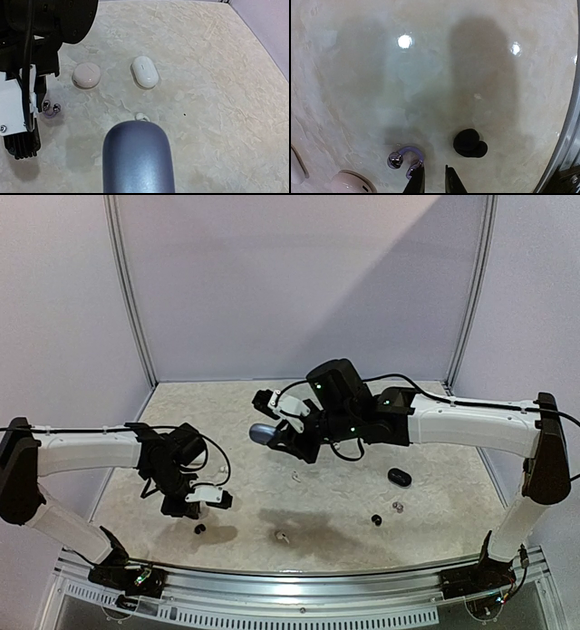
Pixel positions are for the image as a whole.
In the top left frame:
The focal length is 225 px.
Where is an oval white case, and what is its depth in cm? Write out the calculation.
Position in the image: (145, 71)
Endpoints: (134, 77), (155, 67)
Apparent size = √((155 - 134)² + (77 - 67)²) = 23 px
True size ≈ 4.2 cm
Distance from the camera = focal length · true size / apparent size = 225 · 4.2 / 23 = 41.1 cm
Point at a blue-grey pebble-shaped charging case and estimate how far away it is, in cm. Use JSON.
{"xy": [138, 192], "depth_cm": 7.2}
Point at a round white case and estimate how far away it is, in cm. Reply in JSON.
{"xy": [87, 75], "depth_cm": 36.7}
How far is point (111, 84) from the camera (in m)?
0.39
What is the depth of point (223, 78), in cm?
44.8
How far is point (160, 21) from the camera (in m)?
0.51
